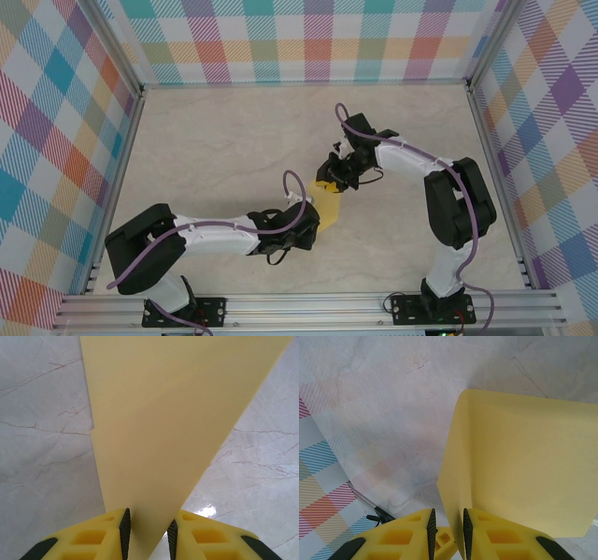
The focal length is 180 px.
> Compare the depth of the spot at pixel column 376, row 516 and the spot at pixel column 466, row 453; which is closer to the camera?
the spot at pixel column 466, row 453
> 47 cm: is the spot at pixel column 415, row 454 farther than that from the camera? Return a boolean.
false
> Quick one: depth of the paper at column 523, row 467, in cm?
13.2 cm
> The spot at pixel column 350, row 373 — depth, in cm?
24.3 cm
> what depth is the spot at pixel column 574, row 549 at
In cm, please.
14.5 cm
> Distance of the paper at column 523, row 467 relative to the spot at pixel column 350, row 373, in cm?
24.2 cm
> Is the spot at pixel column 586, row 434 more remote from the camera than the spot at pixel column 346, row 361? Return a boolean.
false
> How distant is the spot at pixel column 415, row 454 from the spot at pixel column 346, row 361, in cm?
14.8 cm
